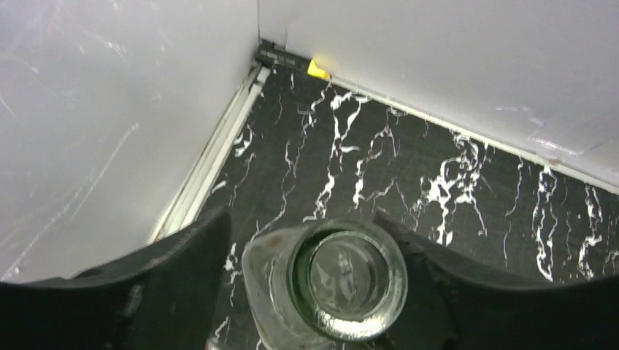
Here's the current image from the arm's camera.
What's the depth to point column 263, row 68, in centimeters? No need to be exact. 42 centimeters from the camera.
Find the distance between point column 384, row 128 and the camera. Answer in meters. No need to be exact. I'd estimate 0.39 meters.
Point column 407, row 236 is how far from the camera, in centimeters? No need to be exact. About 11 centimeters from the camera.
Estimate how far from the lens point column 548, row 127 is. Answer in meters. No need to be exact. Estimated at 0.39 meters.
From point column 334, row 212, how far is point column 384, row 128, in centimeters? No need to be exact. I get 13 centimeters.
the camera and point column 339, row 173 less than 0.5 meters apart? yes
